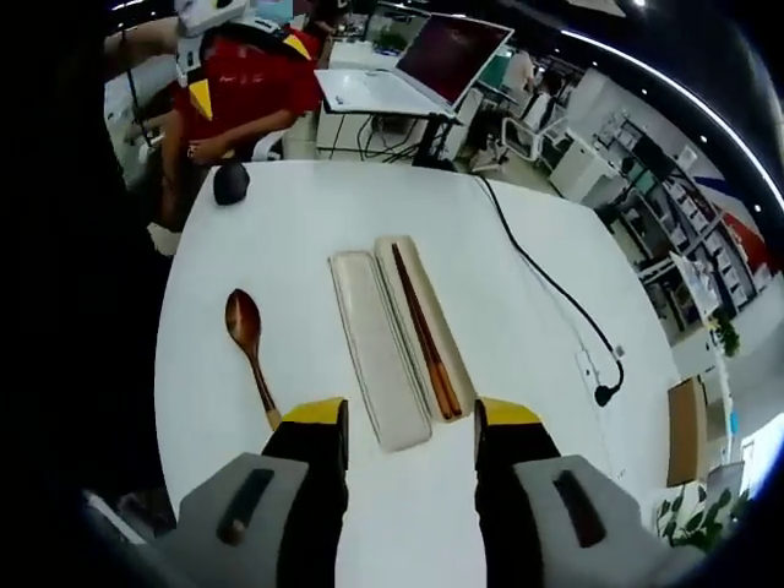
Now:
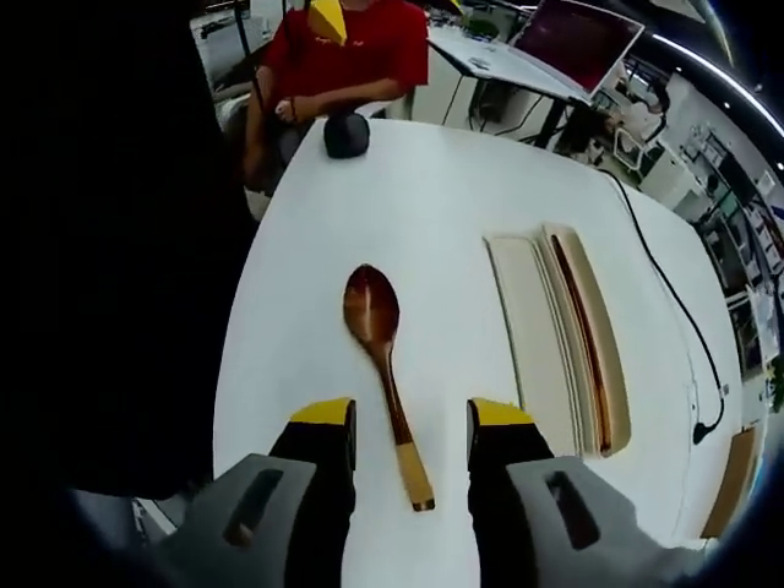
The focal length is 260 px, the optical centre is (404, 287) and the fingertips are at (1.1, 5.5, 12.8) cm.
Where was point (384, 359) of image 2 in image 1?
[251, 353]
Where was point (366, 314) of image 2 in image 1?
[238, 324]
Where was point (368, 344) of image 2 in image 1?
[242, 344]
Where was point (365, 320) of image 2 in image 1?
[237, 328]
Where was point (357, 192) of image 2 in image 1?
[236, 233]
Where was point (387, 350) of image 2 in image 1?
[254, 347]
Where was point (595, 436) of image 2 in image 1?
[438, 406]
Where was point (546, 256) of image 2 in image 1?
[383, 265]
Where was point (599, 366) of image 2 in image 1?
[437, 349]
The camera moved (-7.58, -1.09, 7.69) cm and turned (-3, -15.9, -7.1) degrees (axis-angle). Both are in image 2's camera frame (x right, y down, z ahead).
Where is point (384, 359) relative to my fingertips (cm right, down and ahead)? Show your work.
Match in image 1: (251, 353)
Lens distortion: too large to triangulate
Depth ≈ 17.4 cm
Right of the camera ≈ -1.4 cm
Down from the camera ≈ 5.0 cm
From the fingertips = (right, down, depth) − fingertips = (-1.4, 5.0, 17.4) − (1.1, 5.5, 12.8) = (-2.5, -0.5, 4.6) cm
Would the fingertips close on that exact spot? no
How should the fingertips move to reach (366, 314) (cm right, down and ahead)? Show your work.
Match in image 1: (238, 324)
Lens distortion: too large to triangulate
Depth ≈ 17.9 cm
Right of the camera = (x − centre x) × depth / focal length = (366 − 404) × 17.9 / 260 = -2.6 cm
Down from the camera = (y − centre y) × depth / focal length = (314 − 287) × 17.9 / 260 = 1.9 cm
From the fingertips = (right, down, depth) − fingertips = (-2.6, 1.9, 17.9) − (1.1, 5.5, 12.8) = (-3.7, -3.6, 5.1) cm
Would the fingertips close on that exact spot? no
